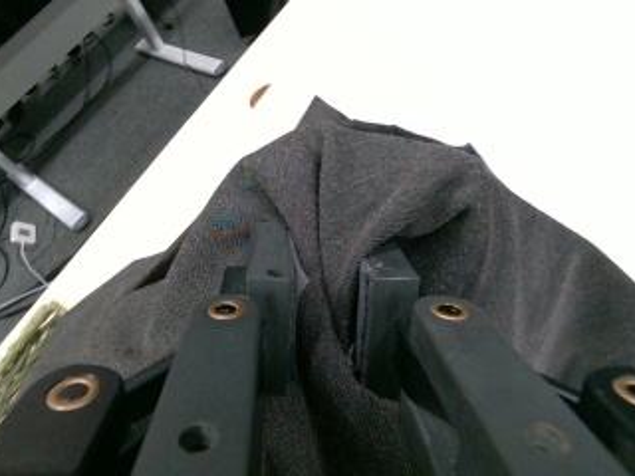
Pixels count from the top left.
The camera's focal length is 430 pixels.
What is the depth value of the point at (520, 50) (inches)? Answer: 17.4
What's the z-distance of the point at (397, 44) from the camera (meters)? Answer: 0.487
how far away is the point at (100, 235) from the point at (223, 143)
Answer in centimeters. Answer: 17.5
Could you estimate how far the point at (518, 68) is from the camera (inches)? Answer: 17.0
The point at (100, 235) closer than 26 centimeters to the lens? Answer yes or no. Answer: no
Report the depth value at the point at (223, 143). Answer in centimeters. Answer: 49.1
